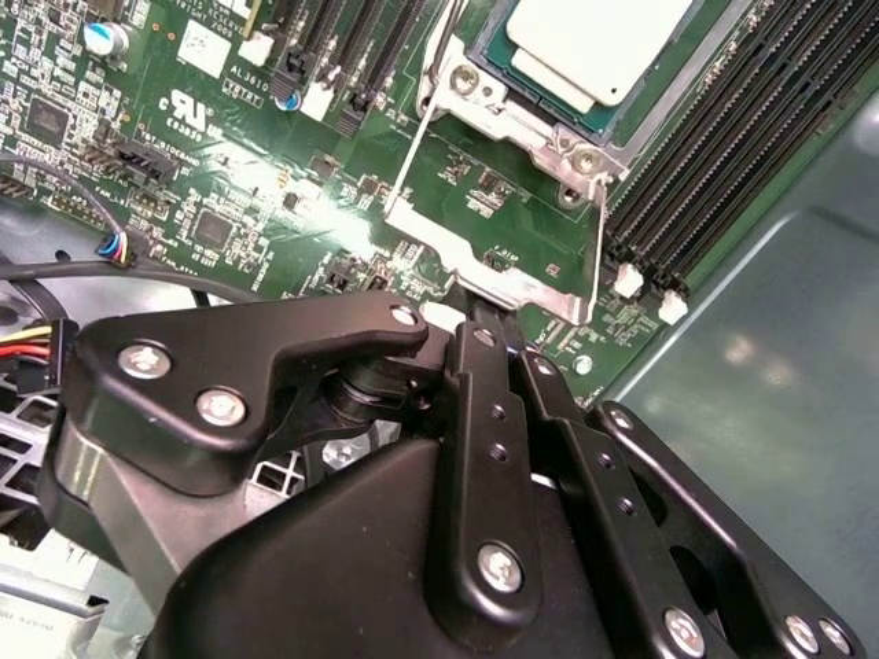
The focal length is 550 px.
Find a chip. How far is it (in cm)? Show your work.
Pixel: (47, 120)
Opposite edges: (40, 141), (52, 104)
Span in pixels = sqrt((52 - 40)^2 + (141 - 104)^2) = 39 px
Physical span ≈ 1.3 cm
Distance from the camera = focal length * physical span / span in pixels = 550 * 1.3 / 39 = 18.3 cm
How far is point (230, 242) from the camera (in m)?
0.192
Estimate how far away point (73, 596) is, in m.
0.161
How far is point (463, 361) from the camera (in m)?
0.110
